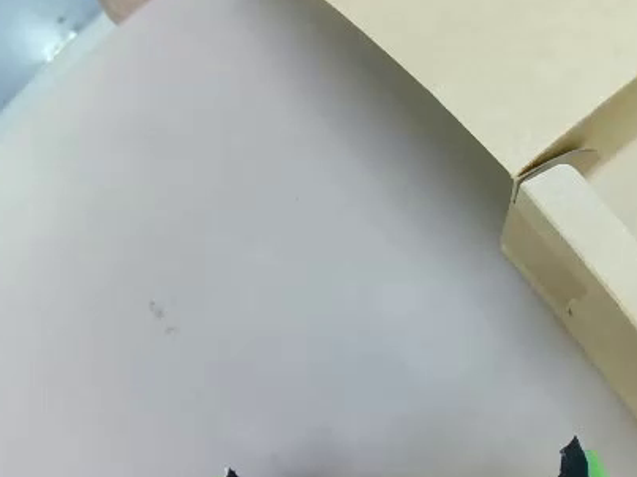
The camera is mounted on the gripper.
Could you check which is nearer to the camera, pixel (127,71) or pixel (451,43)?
pixel (451,43)

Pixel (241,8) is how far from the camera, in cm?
30.1

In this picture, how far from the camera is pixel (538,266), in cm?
19.7

